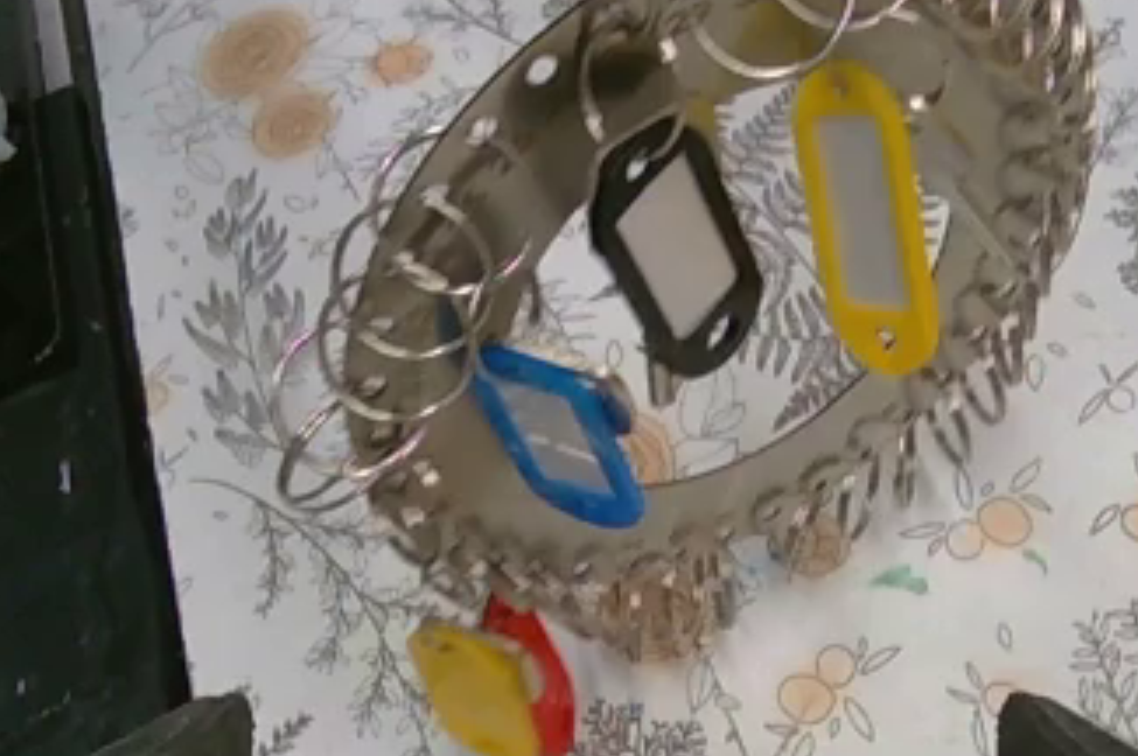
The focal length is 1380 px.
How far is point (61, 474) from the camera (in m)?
0.388
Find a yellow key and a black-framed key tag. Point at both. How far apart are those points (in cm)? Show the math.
Yellow key: pixel (852, 134), depth ≈ 19.5 cm
Black-framed key tag: pixel (667, 222), depth ≈ 19.3 cm
Gap across the image ≈ 2.9 cm
Depth gap = 19.5 - 19.3 = 0.2 cm
Straight-line distance = sqrt(gap across the image^2 + depth gap^2) = sqrt(2.9^2 + 0.2^2) = 2.9 cm
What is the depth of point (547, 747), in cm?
30.0
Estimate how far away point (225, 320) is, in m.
0.397
